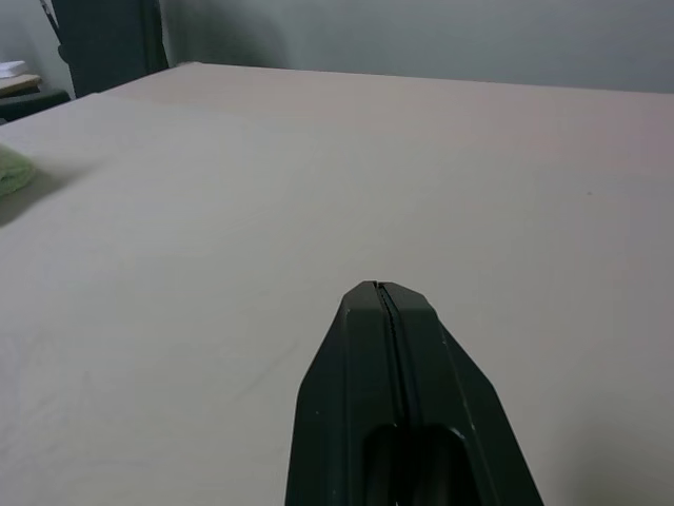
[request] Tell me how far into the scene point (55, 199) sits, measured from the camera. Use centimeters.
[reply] about 39.0 centimeters
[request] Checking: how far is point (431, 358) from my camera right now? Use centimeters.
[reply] about 6.7 centimeters
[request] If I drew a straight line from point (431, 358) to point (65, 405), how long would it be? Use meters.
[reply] about 0.203 meters
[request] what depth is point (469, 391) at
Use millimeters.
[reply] about 64 millimeters
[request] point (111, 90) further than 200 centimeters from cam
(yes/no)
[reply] no
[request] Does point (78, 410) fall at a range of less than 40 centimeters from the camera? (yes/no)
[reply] yes
